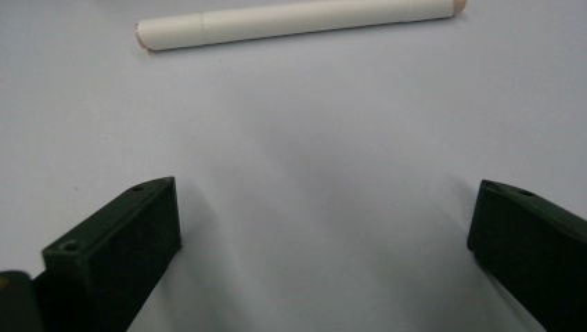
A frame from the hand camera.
**Question:** How long would a straight line from the marker at (298,22) to the surface at (130,33) be, in centimetres? Reply in plain English.
**Answer:** About 7.9 centimeters apart.

**Question:** What's the camera depth reading for the surface at (283,25), in centimetres? Reply in plain English.
**Answer:** Roughly 13.1 centimeters from the viewpoint.

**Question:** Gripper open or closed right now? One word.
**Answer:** Open

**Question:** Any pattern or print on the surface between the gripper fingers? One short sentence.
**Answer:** No, it's plain with just some soft shadows.

**Question:** Are the camera and the surface at (175,231) more than 4.5 centimeters apart? Yes or no?
**Answer:** Yes.

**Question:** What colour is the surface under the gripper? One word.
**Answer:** White

